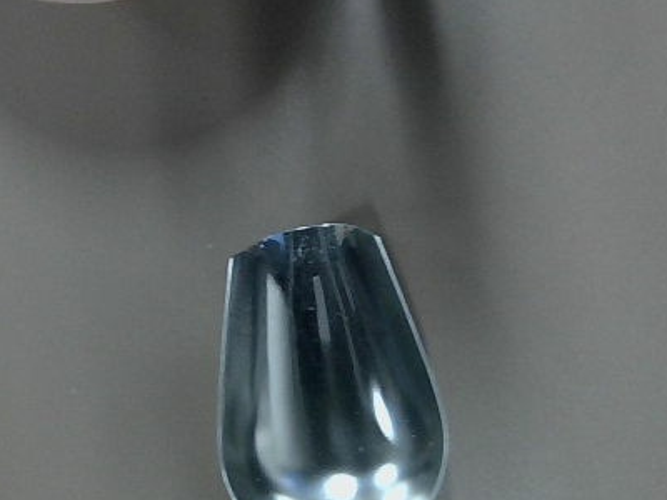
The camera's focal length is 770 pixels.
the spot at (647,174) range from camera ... 0.357 m
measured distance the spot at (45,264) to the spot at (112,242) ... 0.036 m
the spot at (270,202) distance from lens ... 0.371 m
